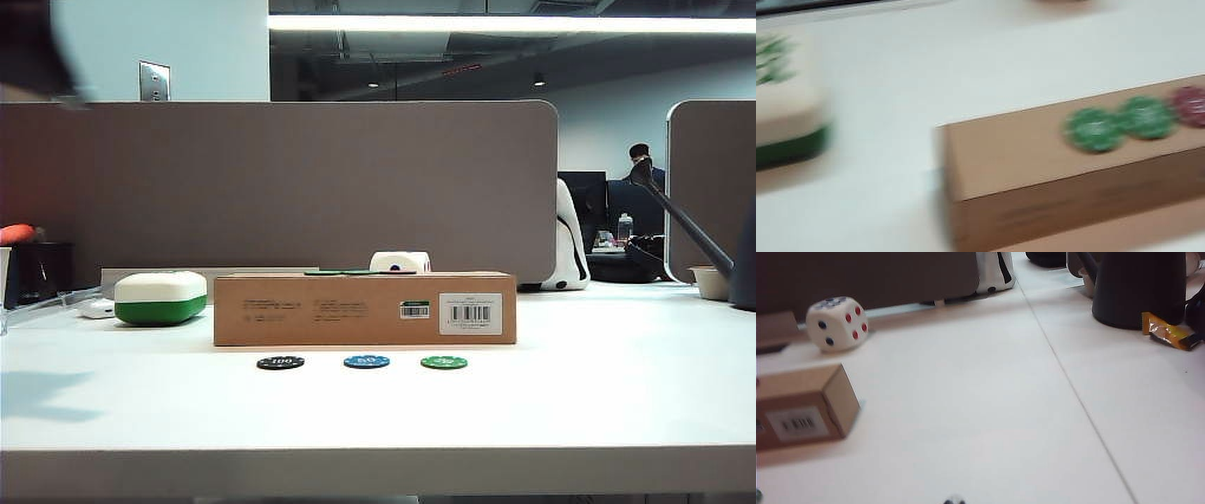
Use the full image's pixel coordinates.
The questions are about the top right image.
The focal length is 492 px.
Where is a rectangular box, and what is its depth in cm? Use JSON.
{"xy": [1120, 177], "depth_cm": 32.6}
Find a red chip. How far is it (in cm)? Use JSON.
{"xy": [1199, 105], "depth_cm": 34.4}
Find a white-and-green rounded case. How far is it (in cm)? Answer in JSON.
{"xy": [759, 105], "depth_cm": 34.3}
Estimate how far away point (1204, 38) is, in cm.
49.9
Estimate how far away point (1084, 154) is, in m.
0.317
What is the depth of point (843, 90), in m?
0.437
